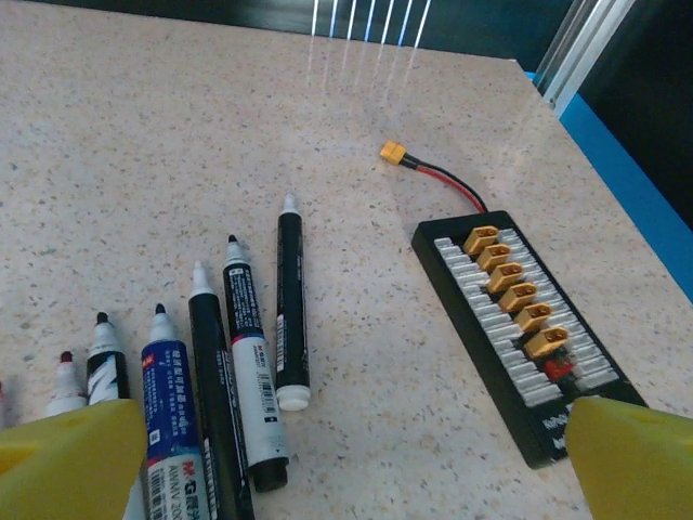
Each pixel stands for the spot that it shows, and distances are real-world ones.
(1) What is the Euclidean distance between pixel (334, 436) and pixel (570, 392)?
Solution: 117 millimetres
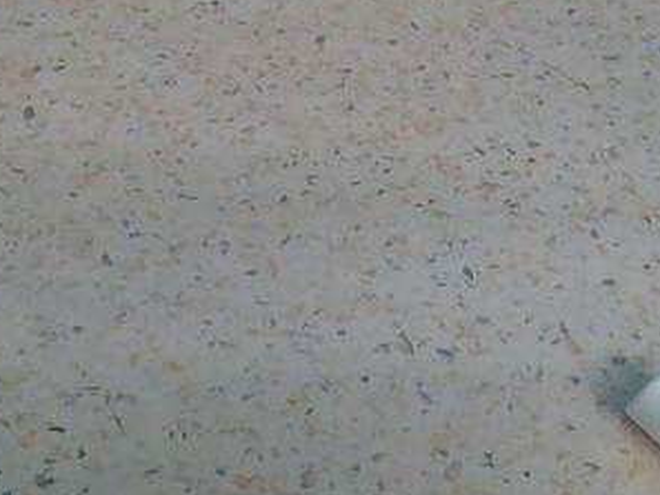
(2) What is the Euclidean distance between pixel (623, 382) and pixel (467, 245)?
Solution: 49 millimetres
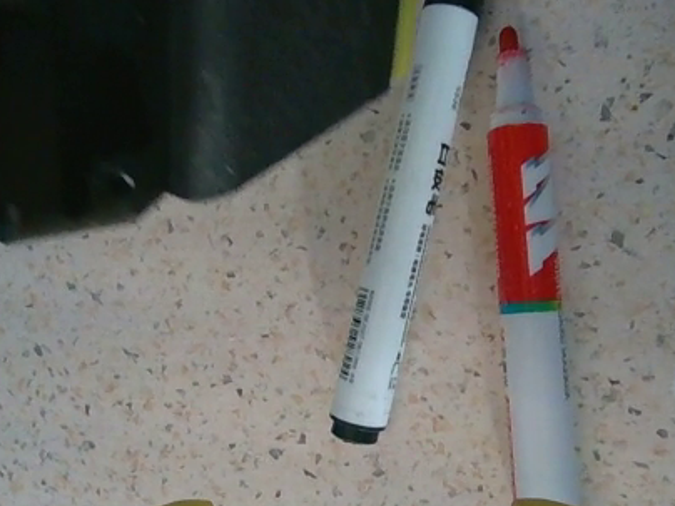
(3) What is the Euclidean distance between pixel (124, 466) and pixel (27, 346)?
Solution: 58 millimetres
